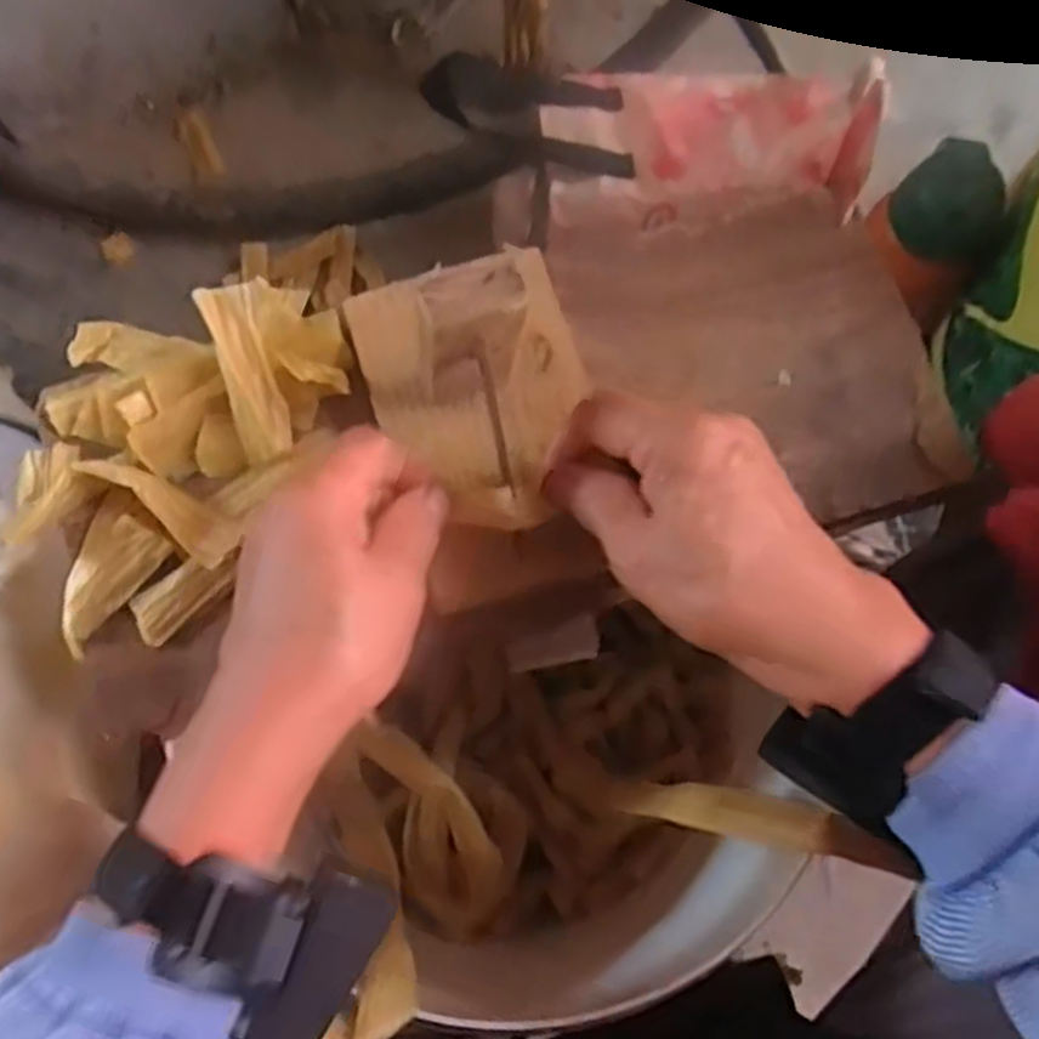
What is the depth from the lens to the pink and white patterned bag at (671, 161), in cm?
67.7
